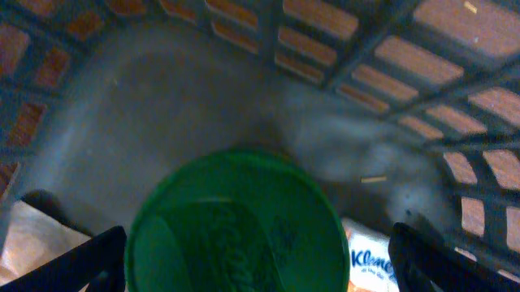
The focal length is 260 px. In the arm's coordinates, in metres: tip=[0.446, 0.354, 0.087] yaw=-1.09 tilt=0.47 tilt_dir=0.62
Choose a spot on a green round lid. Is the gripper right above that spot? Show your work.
Green round lid: at (236, 231)
Spot straight below the gripper: (257, 239)
Error right in the image ~ -0.004 m
Error up in the image ~ 0.010 m
Image right, in the arm's axes = (cos(yaw), sin(yaw)) = (cos(-1.09), sin(-1.09)) = (0.462, -0.887)
Image up, in the arm's axes = (-sin(yaw), cos(yaw)) = (0.887, 0.462)
Move = error right * image right + error up * image up = -0.004 * (0.462, -0.887) + 0.010 * (0.887, 0.462) = (0.007, 0.008) m
Target = tip + move = (0.446, 0.354) + (0.007, 0.008) = (0.453, 0.362) m
Distance to move = sqrt(0.007**2 + 0.008**2) = 0.011 m
Lined up (within 0.02 m)? 0.011 < 0.02, so yes
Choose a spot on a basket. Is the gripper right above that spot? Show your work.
Basket: at (366, 49)
Spot straight below the gripper: (257, 239)
Error right in the image ~ 0.037 m
Error up in the image ~ 0.066 m
Image right, in the arm's axes = (cos(yaw), sin(yaw)) = (cos(-1.09), sin(-1.09)) = (0.462, -0.887)
Image up, in the arm's axes = (-sin(yaw), cos(yaw)) = (0.887, 0.462)
Move = error right * image right + error up * image up = 0.037 * (0.462, -0.887) + 0.066 * (0.887, 0.462) = (0.076, -0.002) m
Target = tip + move = (0.446, 0.354) + (0.076, -0.002) = (0.522, 0.352) m
Distance to move = sqrt(0.076**2 + (-0.002)**2) = 0.076 m
Lined up (within 0.02 m)? 0.076 >= 0.02, so no
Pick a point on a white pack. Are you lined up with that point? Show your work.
White pack: at (370, 261)
Spot straight below the gripper: (257, 239)
Error right in the image ~ 0.054 m
Error up in the image ~ -0.022 m
Image right, in the arm's axes = (cos(yaw), sin(yaw)) = (cos(-1.09), sin(-1.09)) = (0.462, -0.887)
Image up, in the arm's axes = (-sin(yaw), cos(yaw)) = (0.887, 0.462)
Move = error right * image right + error up * image up = 0.054 * (0.462, -0.887) + (-0.022) * (0.887, 0.462) = (0.005, -0.058) m
Target = tip + move = (0.446, 0.354) + (0.005, -0.058) = (0.451, 0.296) m
Distance to move = sqrt(0.005**2 + (-0.058)**2) = 0.058 m
Lined up (within 0.02 m)? 0.058 >= 0.02, so no
